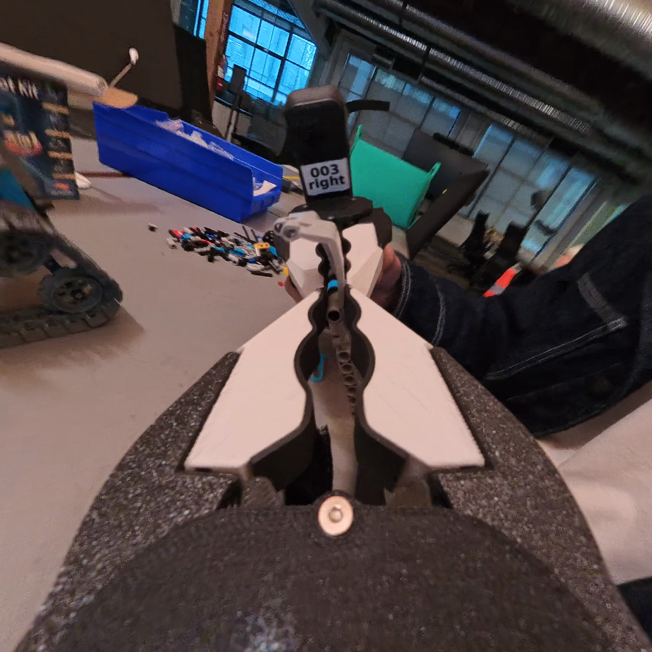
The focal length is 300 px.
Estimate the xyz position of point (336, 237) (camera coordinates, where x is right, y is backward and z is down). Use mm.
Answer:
(5, -127, -38)

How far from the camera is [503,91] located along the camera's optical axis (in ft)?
14.137

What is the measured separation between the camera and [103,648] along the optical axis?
4.1 centimetres

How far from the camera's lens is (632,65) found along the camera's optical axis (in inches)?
102.89

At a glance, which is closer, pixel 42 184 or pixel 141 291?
pixel 141 291

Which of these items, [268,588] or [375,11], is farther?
[375,11]

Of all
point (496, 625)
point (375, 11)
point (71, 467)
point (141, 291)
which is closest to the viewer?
point (496, 625)

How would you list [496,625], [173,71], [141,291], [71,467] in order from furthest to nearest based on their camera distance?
[173,71] → [141,291] → [71,467] → [496,625]

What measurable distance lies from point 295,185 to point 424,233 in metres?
0.549

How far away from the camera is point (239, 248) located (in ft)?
1.517

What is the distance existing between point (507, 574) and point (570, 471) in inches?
12.38

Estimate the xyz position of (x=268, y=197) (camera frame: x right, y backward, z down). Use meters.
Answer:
(-0.116, -0.629, -0.268)

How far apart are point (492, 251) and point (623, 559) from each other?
194.31 inches

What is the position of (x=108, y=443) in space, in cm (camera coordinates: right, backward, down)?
(-12.3, -18.1, 6.6)

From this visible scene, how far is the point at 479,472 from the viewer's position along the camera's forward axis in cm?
6.1

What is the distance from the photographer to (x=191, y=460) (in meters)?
0.066

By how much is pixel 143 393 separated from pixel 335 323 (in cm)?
15.8

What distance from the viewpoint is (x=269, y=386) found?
0.272ft

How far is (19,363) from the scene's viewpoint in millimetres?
200

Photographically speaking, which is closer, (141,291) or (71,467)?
(71,467)

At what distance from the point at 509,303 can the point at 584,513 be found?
240mm

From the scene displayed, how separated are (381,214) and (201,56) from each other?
1752 millimetres

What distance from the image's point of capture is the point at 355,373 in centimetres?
14.6
